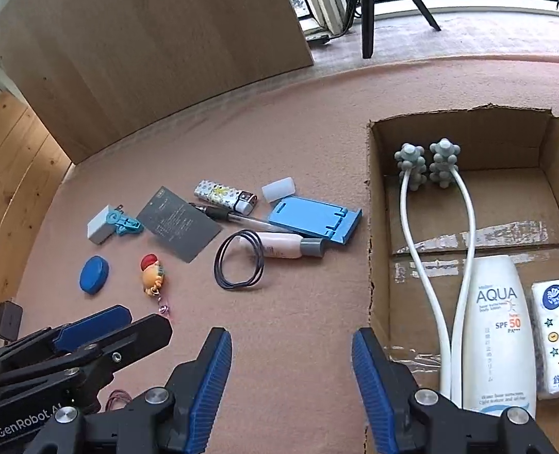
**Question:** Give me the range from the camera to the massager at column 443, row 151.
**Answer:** The depth is 20.3 cm.

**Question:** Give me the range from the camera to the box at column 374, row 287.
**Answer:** The depth is 16.7 cm.

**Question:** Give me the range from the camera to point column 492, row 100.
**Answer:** The depth is 27.4 cm.

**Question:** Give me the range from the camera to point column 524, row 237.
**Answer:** The depth is 19.0 cm.

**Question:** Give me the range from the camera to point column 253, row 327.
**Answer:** The depth is 24.6 cm.

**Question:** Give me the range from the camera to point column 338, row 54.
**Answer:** The depth is 42.6 cm.

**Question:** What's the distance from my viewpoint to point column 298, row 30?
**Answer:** I'd estimate 39.0 cm.

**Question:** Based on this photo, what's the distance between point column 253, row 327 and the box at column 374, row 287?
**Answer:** About 11.8 cm.

